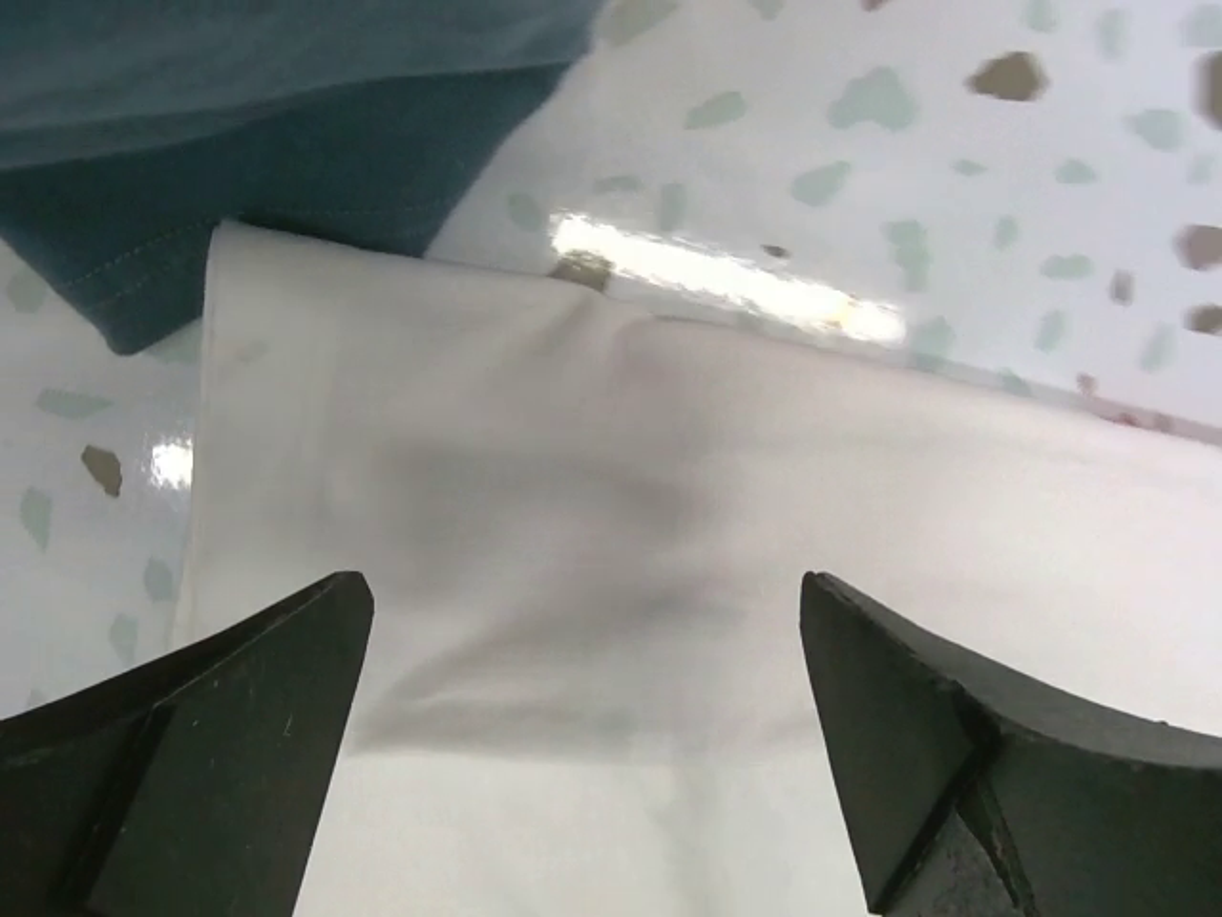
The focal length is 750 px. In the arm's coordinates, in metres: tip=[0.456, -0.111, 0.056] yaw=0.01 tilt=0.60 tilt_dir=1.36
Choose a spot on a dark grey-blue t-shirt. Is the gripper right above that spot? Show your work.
Dark grey-blue t-shirt: pixel (249, 172)
Where the gripper would land: (564, 518)
Gap right in the image ≈ -0.064 m
Gap up in the image ≈ 0.081 m
Image right, in the arm's axes = (cos(yaw), sin(yaw)) = (cos(0.01), sin(0.01)) = (1.000, 0.010)
Image up, in the arm's axes = (-sin(yaw), cos(yaw)) = (-0.010, 1.000)
Move = gap right · image right + gap up · image up = -0.064 · (1.000, 0.010) + 0.081 · (-0.010, 1.000) = (-0.065, 0.080) m
Target = tip + move = (0.456, -0.111) + (-0.065, 0.080) = (0.391, -0.031) m
Length of the move = √((-0.065)² + 0.080²) = 0.103 m
Lined up (within 0.02 m)? 0.103 ≥ 0.02, so no
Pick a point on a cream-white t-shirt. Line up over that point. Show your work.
Cream-white t-shirt: pixel (667, 514)
Where the gripper would land: (564, 518)
Gap right in the image ≈ 0.027 m
Gap up in the image ≈ 0.000 m
Image right, in the arm's axes = (cos(yaw), sin(yaw)) = (cos(0.01), sin(0.01)) = (1.000, 0.010)
Image up, in the arm's axes = (-sin(yaw), cos(yaw)) = (-0.010, 1.000)
Move = gap right · image right + gap up · image up = 0.027 · (1.000, 0.010) + 0.000 · (-0.010, 1.000) = (0.027, 0.000) m
Target = tip + move = (0.456, -0.111) + (0.027, 0.000) = (0.483, -0.111) m
Length of the move = √(0.027² + 0.000²) = 0.027 m
Lined up already (within 0.02 m)? 0.027 ≥ 0.02, so no
